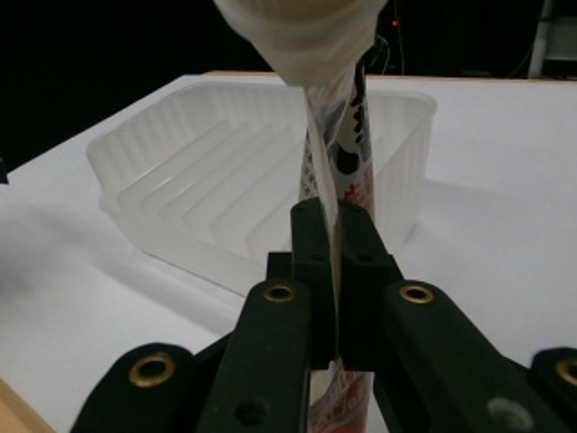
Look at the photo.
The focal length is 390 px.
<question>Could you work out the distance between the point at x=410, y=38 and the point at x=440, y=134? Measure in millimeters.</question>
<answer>1585 mm</answer>
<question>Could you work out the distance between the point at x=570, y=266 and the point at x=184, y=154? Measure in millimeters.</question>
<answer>284 mm</answer>
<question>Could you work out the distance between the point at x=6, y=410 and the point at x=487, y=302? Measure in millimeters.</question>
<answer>295 mm</answer>
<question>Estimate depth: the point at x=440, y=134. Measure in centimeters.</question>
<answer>37.8 cm</answer>
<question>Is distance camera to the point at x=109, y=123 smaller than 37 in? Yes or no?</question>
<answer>yes</answer>
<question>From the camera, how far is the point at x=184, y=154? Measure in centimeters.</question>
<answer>32.5 cm</answer>
